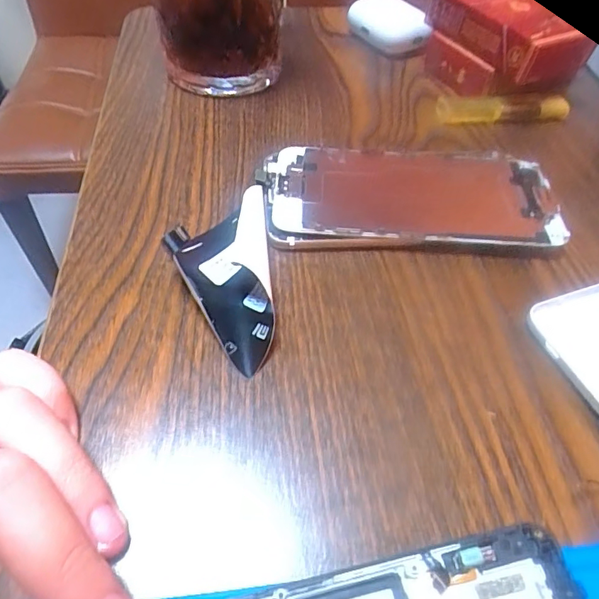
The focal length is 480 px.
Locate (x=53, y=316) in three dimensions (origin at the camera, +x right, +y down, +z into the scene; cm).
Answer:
(-9.6, 0.7, 18.8)

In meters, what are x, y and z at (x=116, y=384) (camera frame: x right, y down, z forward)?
(-0.065, 0.030, 0.172)

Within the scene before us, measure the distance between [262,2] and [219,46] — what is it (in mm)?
35

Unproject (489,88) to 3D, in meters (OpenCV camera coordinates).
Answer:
(0.115, -0.127, 0.292)

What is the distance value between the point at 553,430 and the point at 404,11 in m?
0.33

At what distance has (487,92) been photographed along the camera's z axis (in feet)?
0.96

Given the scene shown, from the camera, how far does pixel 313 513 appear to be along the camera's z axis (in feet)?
0.49

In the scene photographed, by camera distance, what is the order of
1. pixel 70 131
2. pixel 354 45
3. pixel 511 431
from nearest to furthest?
pixel 511 431 → pixel 354 45 → pixel 70 131

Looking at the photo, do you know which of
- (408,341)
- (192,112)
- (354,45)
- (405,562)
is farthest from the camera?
(354,45)

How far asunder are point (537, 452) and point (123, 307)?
162 mm

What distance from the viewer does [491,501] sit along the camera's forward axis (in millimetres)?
153

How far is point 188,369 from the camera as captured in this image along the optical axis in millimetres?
178

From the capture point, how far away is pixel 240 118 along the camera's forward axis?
285mm

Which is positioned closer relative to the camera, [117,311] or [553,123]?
[117,311]

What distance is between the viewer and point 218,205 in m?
0.23

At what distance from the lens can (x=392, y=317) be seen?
197 millimetres

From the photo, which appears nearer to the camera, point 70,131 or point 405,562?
point 405,562

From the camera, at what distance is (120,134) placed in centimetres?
26.7

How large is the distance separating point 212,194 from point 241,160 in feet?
0.09

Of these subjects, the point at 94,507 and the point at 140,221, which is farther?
the point at 140,221

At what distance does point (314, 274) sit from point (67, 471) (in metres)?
0.12

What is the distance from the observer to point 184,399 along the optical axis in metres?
0.17

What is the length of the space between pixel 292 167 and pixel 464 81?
0.14 m
